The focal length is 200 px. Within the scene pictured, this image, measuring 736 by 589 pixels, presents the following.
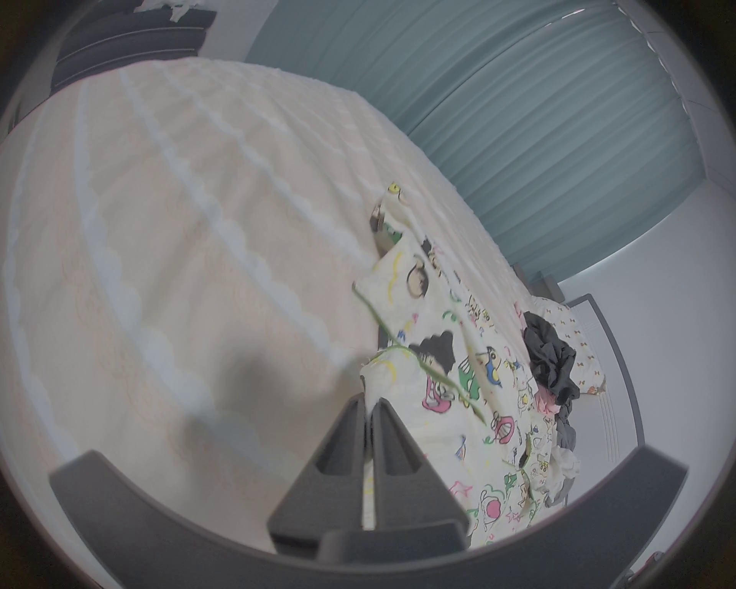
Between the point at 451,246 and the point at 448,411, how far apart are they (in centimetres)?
34.1

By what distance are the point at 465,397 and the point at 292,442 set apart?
15.7 cm

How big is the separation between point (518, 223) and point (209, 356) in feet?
5.625

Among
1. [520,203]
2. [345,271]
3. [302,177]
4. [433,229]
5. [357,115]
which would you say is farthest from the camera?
[520,203]

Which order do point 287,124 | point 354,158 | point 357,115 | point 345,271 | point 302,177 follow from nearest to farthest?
point 345,271
point 302,177
point 287,124
point 354,158
point 357,115

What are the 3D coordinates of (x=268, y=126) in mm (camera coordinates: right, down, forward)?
(-126, -216, 191)

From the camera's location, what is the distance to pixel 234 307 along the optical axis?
100mm

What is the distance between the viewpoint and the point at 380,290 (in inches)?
6.33

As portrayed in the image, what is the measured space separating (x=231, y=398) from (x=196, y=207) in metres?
0.125

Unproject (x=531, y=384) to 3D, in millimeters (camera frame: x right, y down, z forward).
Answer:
(390, 212, 362)

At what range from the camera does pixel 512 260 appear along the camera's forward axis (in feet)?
4.717

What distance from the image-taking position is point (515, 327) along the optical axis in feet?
1.671

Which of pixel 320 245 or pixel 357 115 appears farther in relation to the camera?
pixel 357 115

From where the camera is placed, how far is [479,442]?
157mm

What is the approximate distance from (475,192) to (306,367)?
1529 mm

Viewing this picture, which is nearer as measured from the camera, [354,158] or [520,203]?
[354,158]

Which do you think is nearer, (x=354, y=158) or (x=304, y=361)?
(x=304, y=361)

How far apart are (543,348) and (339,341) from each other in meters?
0.676

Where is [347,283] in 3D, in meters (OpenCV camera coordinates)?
(-0.015, -0.009, 0.152)

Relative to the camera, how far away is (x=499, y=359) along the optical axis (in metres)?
0.275

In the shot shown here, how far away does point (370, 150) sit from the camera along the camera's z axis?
0.370 meters

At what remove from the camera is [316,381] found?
112 millimetres

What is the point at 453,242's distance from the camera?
0.429m
